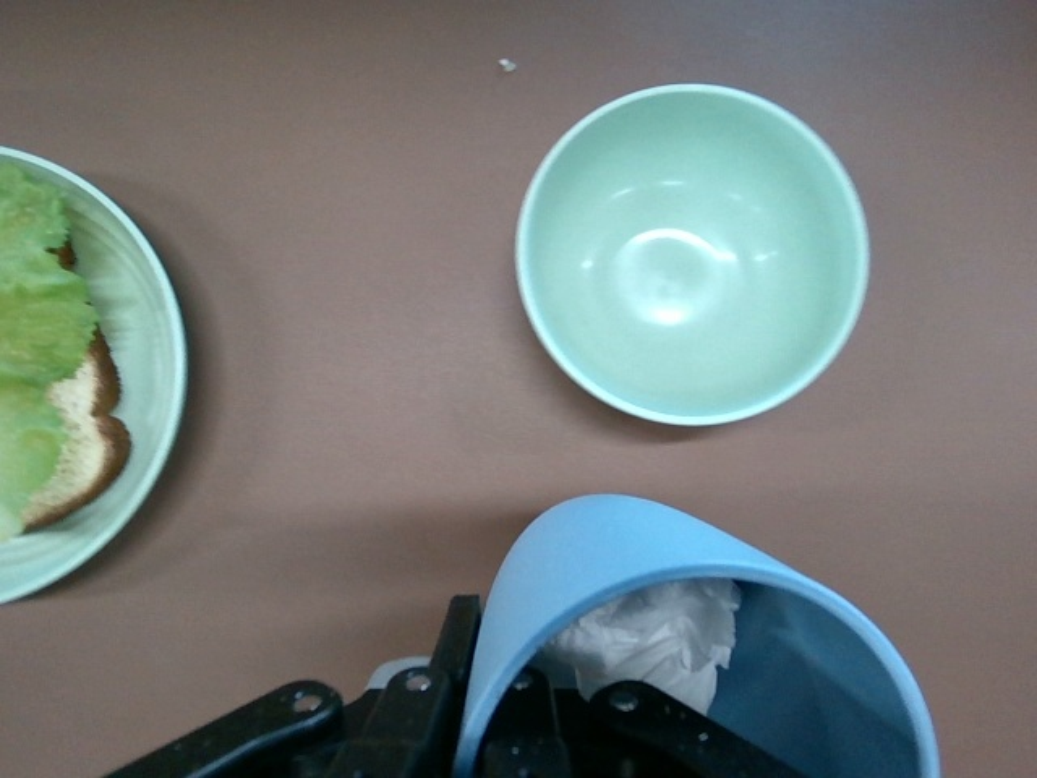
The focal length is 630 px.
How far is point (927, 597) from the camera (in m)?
0.28
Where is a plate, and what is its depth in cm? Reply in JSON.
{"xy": [132, 290], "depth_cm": 28.5}
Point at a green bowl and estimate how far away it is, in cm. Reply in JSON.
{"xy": [692, 239], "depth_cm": 28.2}
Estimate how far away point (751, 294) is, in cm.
27.5
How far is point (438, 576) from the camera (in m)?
0.28
